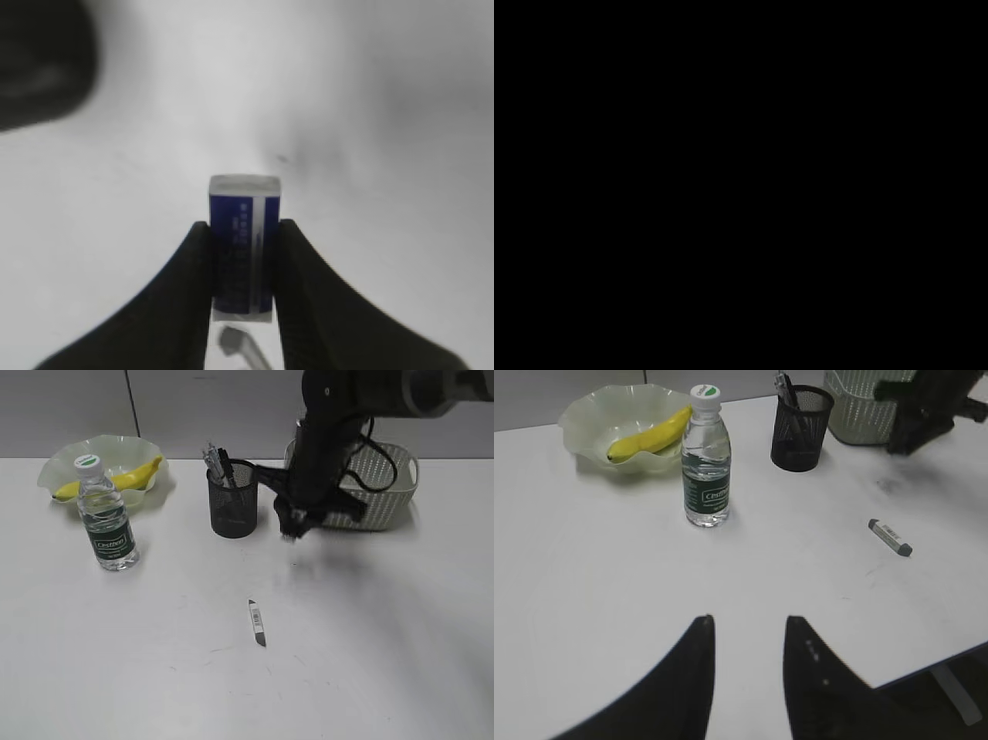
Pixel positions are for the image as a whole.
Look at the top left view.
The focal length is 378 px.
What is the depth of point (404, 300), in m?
0.19
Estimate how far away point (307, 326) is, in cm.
7.0
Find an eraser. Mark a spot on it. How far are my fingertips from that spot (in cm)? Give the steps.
Where the fingertips would meet: pixel (245, 250), depth ~ 12.1 cm
Eraser: pixel (244, 255), depth ~ 10.7 cm
Forward = object depth - fingertip depth = 10.7 - 12.1 = -1.4 cm
Right of the fingertips ~ 0.0 cm
Down from the fingertips ~ -0.2 cm
Distance = sqrt(forward**2 + right**2 + down**2) = sqrt((-1.4)**2 + 0.0**2 + (-0.2)**2) = 1.4 cm
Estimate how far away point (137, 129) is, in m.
0.17
